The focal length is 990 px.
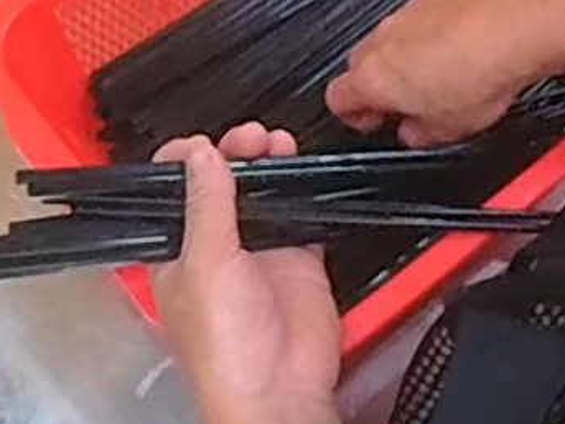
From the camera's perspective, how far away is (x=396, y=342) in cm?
55.2

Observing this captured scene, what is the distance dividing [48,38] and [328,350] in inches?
10.59

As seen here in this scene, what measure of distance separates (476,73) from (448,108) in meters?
0.029

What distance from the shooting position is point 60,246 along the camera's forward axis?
41.8cm

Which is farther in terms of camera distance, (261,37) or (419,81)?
(261,37)

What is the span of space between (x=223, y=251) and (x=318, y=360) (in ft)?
0.199

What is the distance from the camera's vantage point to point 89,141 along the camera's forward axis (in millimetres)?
586

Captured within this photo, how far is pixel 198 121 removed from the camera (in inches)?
23.60

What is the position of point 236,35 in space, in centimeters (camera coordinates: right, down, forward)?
(-2.8, -10.8, 61.1)

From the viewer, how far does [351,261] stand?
586mm

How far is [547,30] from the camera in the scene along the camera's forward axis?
43.6 cm

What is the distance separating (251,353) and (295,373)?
2.1cm

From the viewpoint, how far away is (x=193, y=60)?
1.982 ft

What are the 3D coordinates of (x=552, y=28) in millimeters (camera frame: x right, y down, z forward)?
(120, -81, 435)

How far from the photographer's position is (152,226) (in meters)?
0.436

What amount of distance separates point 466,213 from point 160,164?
14.2 cm

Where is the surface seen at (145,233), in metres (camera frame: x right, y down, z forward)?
(-0.059, 0.009, 0.435)

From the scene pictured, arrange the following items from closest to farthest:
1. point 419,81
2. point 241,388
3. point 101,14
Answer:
point 241,388 → point 419,81 → point 101,14

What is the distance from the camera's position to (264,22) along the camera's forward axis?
615mm

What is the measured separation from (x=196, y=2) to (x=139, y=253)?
22.7 cm

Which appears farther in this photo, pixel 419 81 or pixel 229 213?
pixel 419 81

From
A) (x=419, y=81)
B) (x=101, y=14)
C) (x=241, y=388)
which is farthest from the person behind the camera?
(x=101, y=14)

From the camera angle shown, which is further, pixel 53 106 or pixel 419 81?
pixel 53 106
